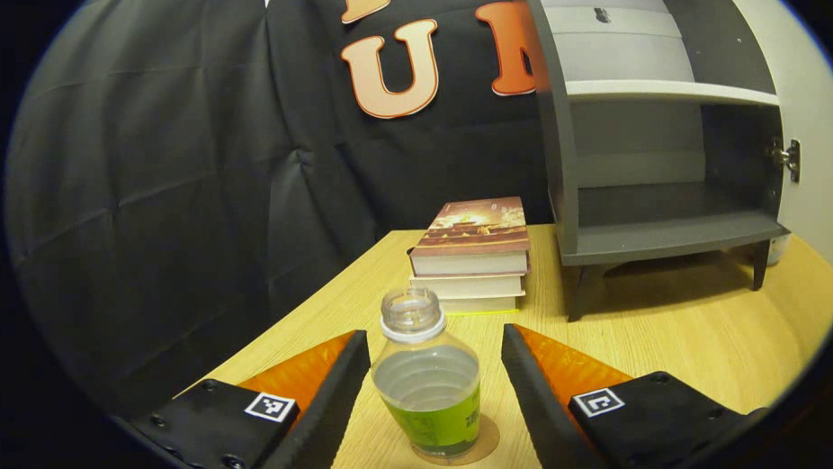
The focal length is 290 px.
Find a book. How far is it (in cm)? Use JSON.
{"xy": [474, 239], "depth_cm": 42.1}
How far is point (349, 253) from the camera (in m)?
0.960
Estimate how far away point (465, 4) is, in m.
0.584
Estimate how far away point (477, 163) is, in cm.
73.2
